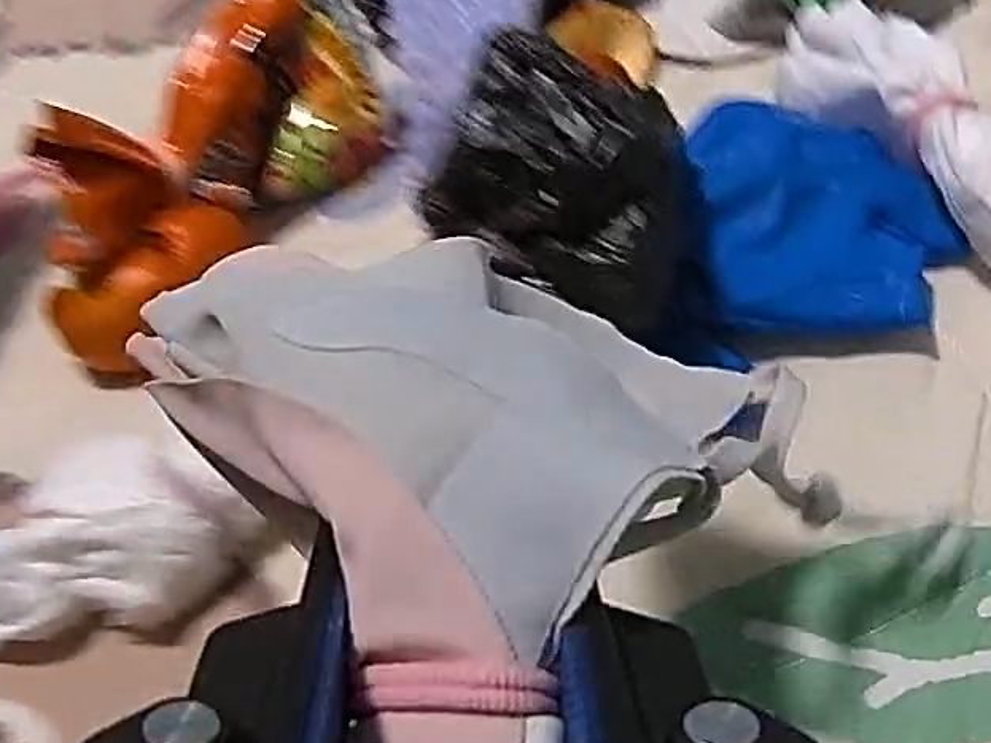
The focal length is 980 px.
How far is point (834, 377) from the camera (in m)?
0.22
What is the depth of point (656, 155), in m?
0.20
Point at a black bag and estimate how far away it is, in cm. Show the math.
Position in the image: (563, 167)
Opposite edges: (460, 119), (682, 235)
Size in the image = √((682 − 460)² + (235 − 119)²) = 250 px
True size ≈ 5.4 cm
Distance = focal length × true size ÷ size in the image = 980 × 5.4 ÷ 250 = 21.2 cm
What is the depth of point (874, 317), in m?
0.21
